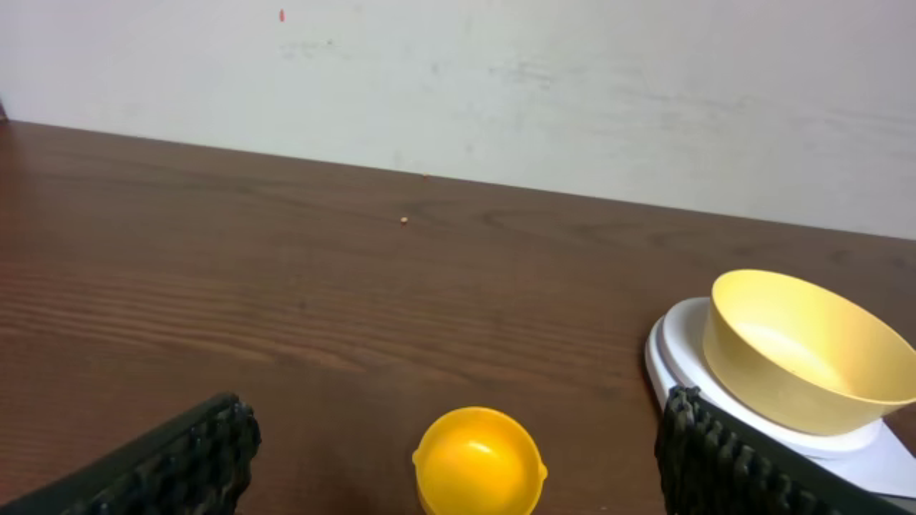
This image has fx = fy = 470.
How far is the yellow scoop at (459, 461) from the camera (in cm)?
24.2
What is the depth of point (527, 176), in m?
0.61
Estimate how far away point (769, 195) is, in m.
0.63
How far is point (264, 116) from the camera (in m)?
0.57
